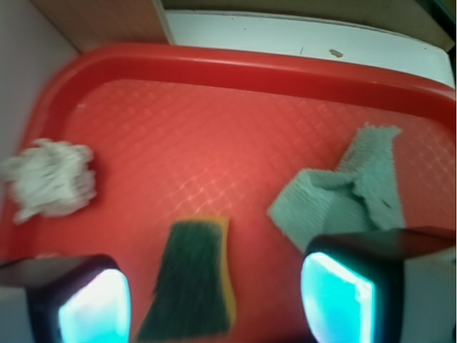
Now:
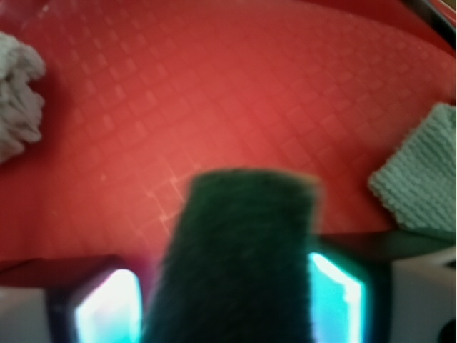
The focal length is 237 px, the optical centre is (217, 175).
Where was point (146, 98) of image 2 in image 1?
[151, 166]
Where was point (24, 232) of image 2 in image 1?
[93, 243]
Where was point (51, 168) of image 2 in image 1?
[103, 209]
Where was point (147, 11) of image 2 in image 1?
[146, 108]
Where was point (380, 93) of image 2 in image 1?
[288, 152]
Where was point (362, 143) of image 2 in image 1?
[273, 185]
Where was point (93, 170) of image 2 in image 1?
[126, 209]
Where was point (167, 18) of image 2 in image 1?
[159, 112]
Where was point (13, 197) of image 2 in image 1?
[84, 225]
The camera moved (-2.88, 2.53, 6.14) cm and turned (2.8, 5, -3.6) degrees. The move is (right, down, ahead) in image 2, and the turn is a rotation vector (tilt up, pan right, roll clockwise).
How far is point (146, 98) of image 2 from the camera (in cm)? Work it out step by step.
Same point in image 1: (151, 166)
Lens distortion: small
With the camera's turn undone = (151, 166) rotated by (-2.8, -5, 3.6) degrees = (129, 173)
Shift in y = 173 - 98 = 75 px
Pixels from centre = 173 - 175 = -2 px
Depth = (focal length · move down - pixels from centre · move ahead) / shift = (237 · 2.53 - (-2) · 6.14) / 75 = (599.61 - (-12.28)) / 75 = 611.89 / 75 = 8.2 cm
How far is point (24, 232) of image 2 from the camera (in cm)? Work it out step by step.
Same point in image 1: (93, 243)
Lens distortion: too large to triangulate
Depth by eye ≈ 7.1 cm
